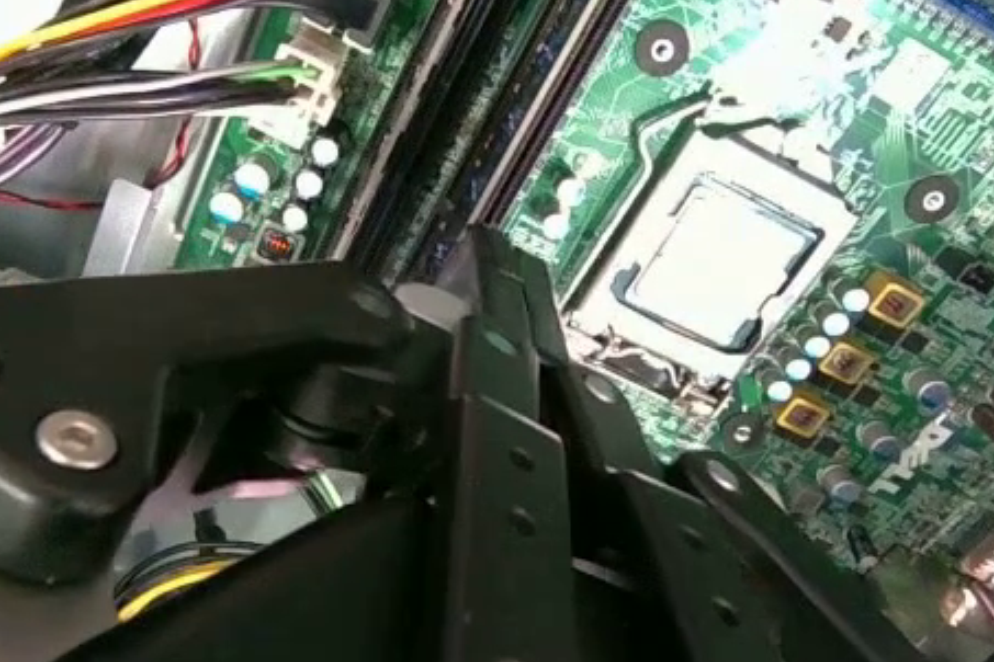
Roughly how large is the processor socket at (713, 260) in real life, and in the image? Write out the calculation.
Real size ~ 5.5 cm
Opposite edges: (650, 352), (782, 161)
Size in the image = sqrt((782 - 650)**2 + (352 - 161)**2) = 232 px
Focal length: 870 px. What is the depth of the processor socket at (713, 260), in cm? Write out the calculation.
Depth = focal length * real size / size in the image = 870 * 5.5 / 232 = 20.6 cm
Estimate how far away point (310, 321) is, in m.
0.108
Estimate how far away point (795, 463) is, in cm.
24.0
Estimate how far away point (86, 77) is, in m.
0.147
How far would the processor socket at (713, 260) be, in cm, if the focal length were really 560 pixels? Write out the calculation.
Depth = focal length * real size / size in the image = 560 * 5.5 / 232 = 13.3 cm
